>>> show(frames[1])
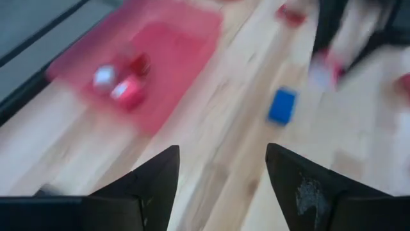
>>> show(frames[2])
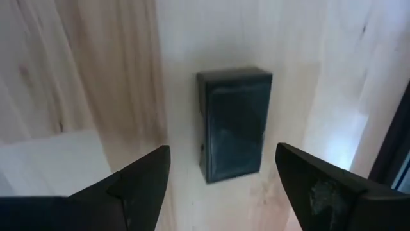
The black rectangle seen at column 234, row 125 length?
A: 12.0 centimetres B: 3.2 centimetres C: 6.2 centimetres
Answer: C
